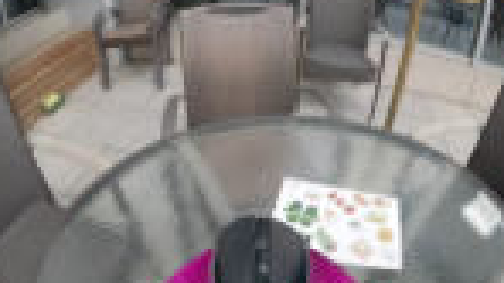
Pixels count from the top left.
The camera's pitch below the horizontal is 37 degrees.
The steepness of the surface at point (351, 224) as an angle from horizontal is 0 degrees.
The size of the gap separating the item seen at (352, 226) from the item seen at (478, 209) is 15.0 cm.
